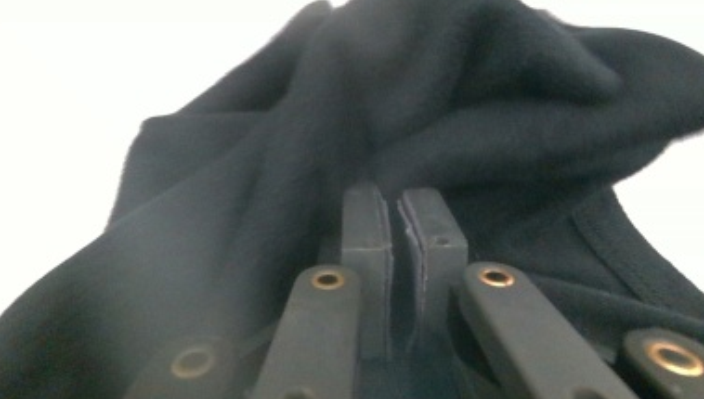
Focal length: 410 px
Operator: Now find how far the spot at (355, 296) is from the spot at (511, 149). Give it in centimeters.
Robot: Best guess: 8.0 centimeters.
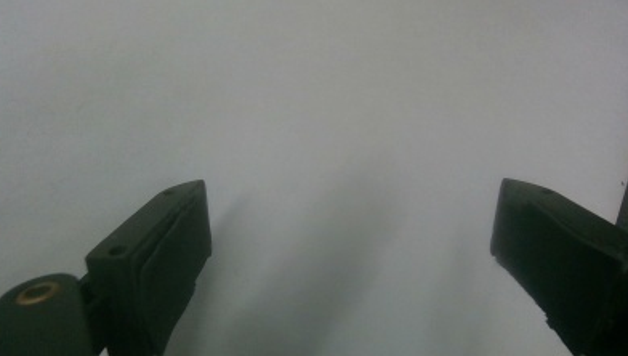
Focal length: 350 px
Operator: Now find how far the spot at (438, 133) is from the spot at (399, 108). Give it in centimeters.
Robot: Best guess: 2.1 centimeters.
